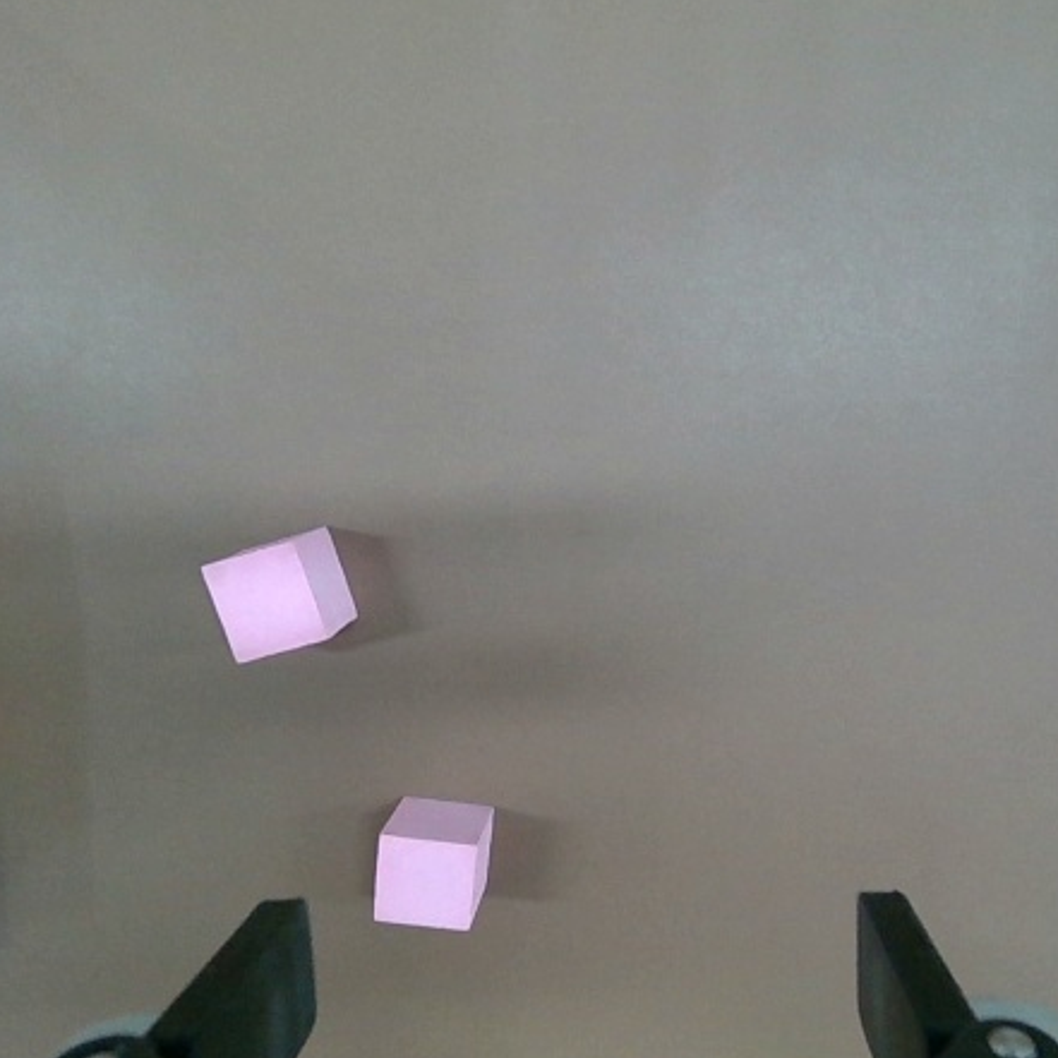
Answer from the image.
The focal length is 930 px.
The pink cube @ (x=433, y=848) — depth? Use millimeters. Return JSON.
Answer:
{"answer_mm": 579}
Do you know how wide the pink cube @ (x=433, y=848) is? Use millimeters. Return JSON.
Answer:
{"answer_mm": 69}
